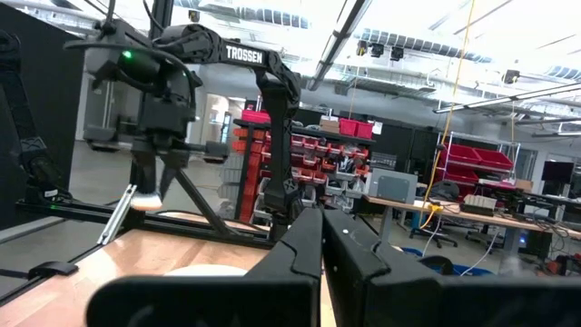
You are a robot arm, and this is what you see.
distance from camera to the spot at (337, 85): 4.7 meters.
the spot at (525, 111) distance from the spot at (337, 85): 3.0 meters.
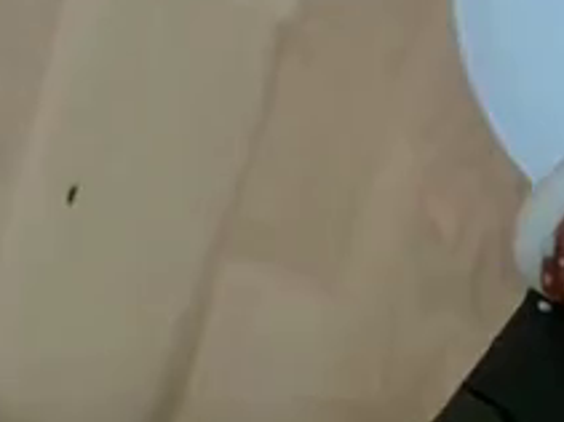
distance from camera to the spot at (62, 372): 0.4 meters.
